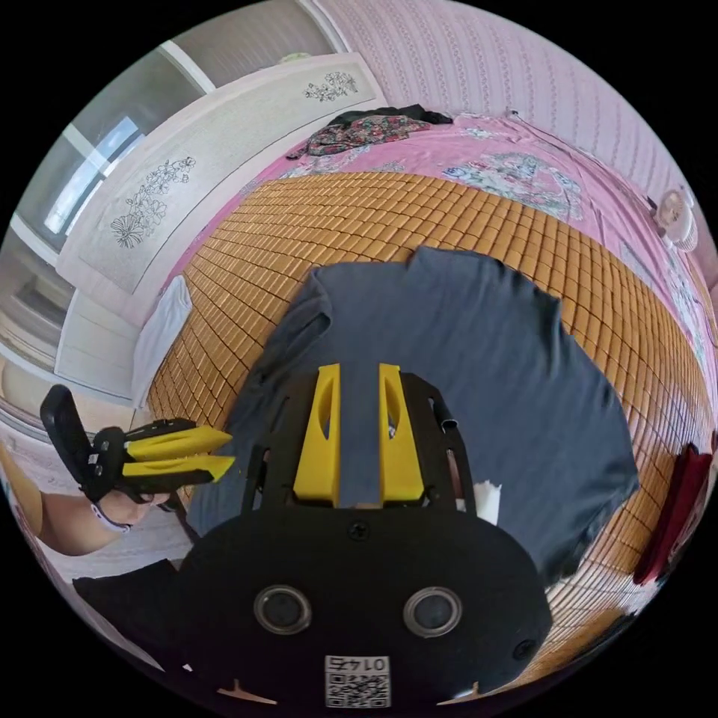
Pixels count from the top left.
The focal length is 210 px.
**I want to know how far the surface at (379, 250) is from the camera.**
33.9 centimetres

**Estimate the distance from the camera to the surface at (215, 360).**
38.2 centimetres

**What's the depth of the surface at (350, 333) in this frame?**
30.2 centimetres

**Measure the straight-line distance from the surface at (215, 360) to the surface at (420, 358).**
40.1 centimetres

**Estimate the camera's range to the surface at (398, 268).**
31.0 centimetres

**Along the viewing direction, how far away is the surface at (244, 389)?**
33.0 centimetres

